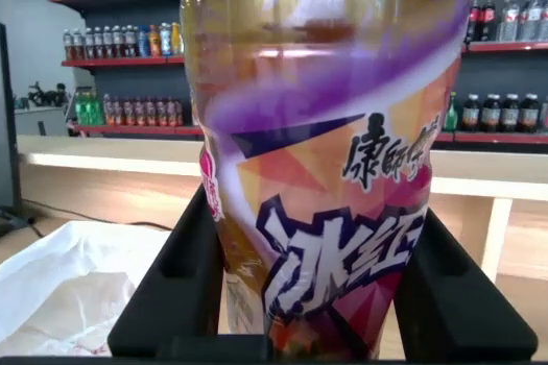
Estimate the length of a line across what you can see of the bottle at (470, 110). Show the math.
Physical span ≈ 16.6 cm
Endpoints: (469, 131), (472, 94)
Span in the image = √((472 - 469)² + (131 - 94)²) = 37 px
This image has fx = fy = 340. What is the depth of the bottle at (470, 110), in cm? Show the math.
Depth = focal length · physical span / span in the image = 340 · 16.6 / 37 = 152.5 cm
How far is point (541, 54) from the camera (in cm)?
144.8
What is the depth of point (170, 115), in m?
1.92
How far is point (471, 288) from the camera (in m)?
0.08
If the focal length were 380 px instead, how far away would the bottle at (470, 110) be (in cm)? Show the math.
Depth = focal length · physical span / span in the image = 380 · 16.6 / 37 = 170.5 cm
